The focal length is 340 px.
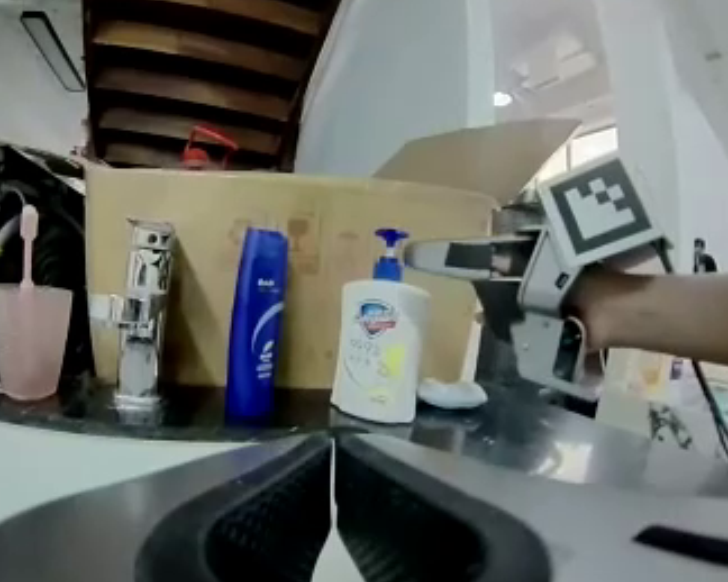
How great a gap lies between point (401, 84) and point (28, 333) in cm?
124.2

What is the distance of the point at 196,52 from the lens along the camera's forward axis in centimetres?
144.3

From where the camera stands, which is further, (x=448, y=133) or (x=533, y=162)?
(x=448, y=133)

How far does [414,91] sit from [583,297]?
1.03 metres

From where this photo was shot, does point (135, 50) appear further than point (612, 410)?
Yes

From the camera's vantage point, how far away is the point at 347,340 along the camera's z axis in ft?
1.17

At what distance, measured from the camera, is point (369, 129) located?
1.29 metres

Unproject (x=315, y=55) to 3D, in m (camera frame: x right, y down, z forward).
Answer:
(-0.250, -1.314, 1.621)

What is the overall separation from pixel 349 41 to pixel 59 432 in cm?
208.3

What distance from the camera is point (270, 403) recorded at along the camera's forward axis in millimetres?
331

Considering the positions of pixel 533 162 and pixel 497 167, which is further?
pixel 497 167

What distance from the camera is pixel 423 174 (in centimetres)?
74.9

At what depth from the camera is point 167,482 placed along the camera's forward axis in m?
0.07

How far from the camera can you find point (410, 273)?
17.18 inches

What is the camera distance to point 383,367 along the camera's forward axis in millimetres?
341

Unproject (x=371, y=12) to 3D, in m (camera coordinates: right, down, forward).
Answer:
(0.064, -1.362, 1.361)

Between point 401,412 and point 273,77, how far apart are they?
199.7 centimetres
